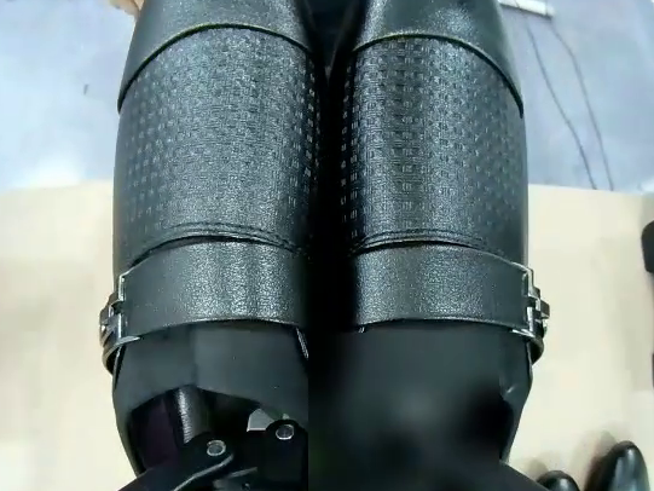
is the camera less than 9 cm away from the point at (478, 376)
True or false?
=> false
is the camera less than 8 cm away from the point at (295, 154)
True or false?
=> false
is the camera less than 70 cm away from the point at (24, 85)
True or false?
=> false
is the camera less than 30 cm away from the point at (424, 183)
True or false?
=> true
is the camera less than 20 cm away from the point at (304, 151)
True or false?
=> true
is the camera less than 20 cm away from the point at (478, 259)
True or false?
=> true
